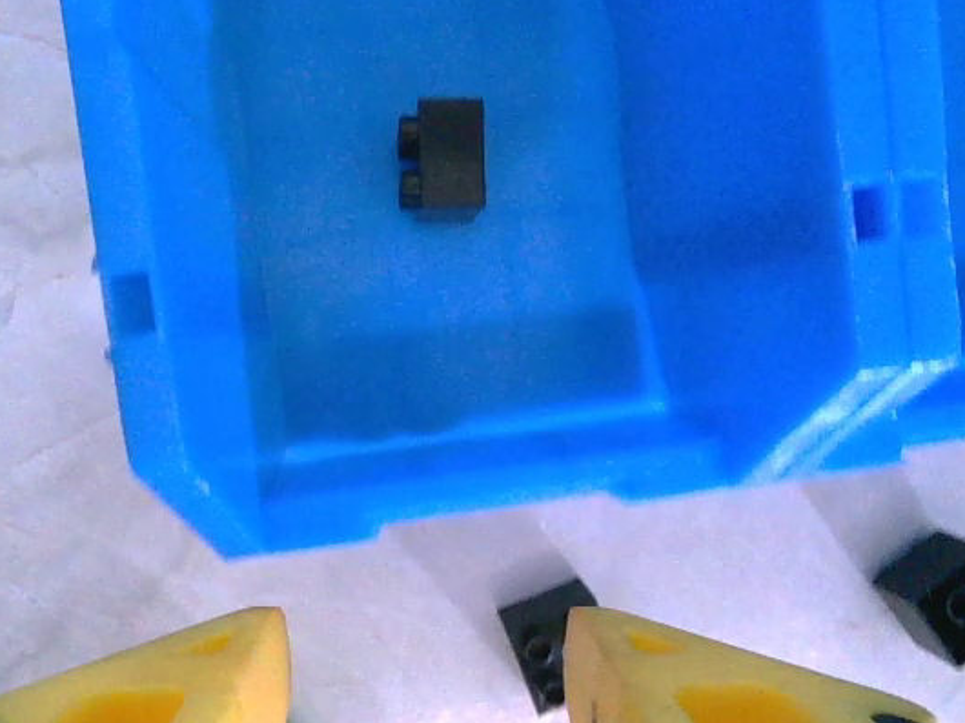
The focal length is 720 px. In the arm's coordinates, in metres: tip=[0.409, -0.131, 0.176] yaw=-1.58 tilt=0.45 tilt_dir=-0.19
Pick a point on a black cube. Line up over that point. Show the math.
Black cube: at (441, 155)
Where the gripper would land: (393, 502)
Error right in the image ≈ 0.016 m
Error up in the image ≈ 0.097 m
Image right, in the arm's axes = (cos(yaw), sin(yaw)) = (cos(-1.58), sin(-1.58)) = (-0.009, -1.000)
Image up, in the arm's axes = (-sin(yaw), cos(yaw)) = (1.000, -0.009)
Move = error right × image right + error up × image up = 0.016 × (-0.009, -1.000) + 0.097 × (1.000, -0.009) = (0.097, -0.017) m
New position = tip + move = (0.409, -0.131) + (0.097, -0.017) = (0.506, -0.148) m
Distance to move = √(0.097² + (-0.017)²) = 0.098 m
Lined up already (within 0.02 m)? 0.098 ≥ 0.02, so no
